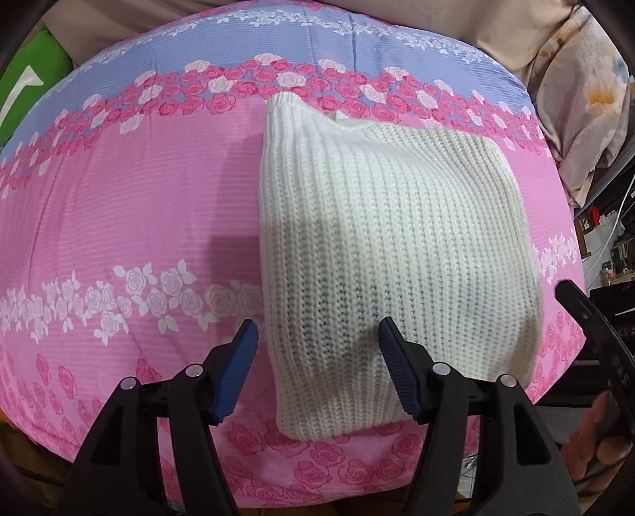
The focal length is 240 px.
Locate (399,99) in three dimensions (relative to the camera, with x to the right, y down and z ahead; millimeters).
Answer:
(107, -207, 256)

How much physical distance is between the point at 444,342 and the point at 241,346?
125 millimetres

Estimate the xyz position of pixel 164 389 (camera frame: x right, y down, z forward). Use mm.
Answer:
(-54, 46, 65)

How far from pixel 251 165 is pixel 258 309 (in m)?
0.129

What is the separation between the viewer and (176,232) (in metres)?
0.187

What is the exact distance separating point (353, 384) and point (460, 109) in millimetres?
394

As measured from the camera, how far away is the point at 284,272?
0.133 metres

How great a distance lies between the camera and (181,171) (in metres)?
0.199

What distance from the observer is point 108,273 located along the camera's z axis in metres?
0.167

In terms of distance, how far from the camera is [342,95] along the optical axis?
0.245 m

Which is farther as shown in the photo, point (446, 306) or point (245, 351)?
point (446, 306)

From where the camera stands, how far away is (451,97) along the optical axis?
0.921 feet

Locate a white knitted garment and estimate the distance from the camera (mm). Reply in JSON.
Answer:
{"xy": [380, 254], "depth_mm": 134}

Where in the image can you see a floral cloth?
(587,103)

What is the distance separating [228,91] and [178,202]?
15.4 cm

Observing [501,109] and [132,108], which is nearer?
[132,108]

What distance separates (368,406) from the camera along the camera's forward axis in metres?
0.139

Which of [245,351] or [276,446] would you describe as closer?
[245,351]

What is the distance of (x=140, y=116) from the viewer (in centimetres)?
20.7
